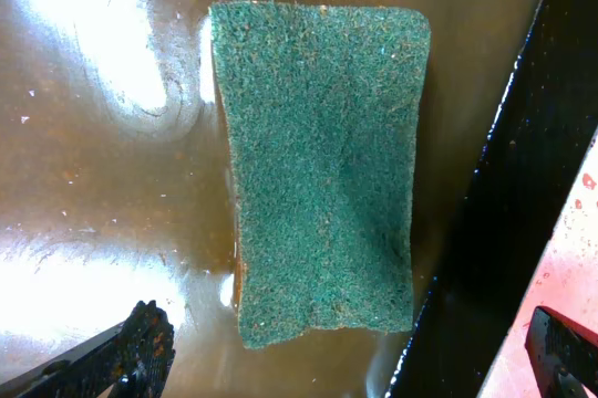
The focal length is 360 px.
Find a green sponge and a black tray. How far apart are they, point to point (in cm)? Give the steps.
Green sponge: pixel (321, 166), depth ≈ 11.9 cm
Black tray: pixel (526, 189), depth ≈ 10.6 cm
Difference across the image ≈ 6.2 cm
Depth difference = 11.9 - 10.6 = 1.3 cm
Total distance = sqrt(difference across the image^2 + depth difference^2) = sqrt(6.2^2 + 1.3^2) = 6.3 cm
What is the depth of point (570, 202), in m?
0.143
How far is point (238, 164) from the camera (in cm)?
11.3
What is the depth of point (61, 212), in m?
0.111
